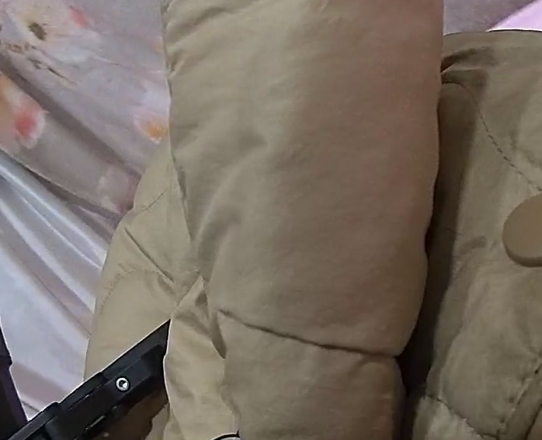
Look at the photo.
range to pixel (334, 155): 6.8 centimetres
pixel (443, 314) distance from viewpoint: 7.1 centimetres
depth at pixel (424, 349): 7.3 centimetres
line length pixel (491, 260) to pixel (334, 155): 2.9 centimetres
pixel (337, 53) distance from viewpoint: 6.8 centimetres
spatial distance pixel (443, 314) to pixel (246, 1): 6.1 centimetres
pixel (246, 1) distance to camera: 7.4 centimetres
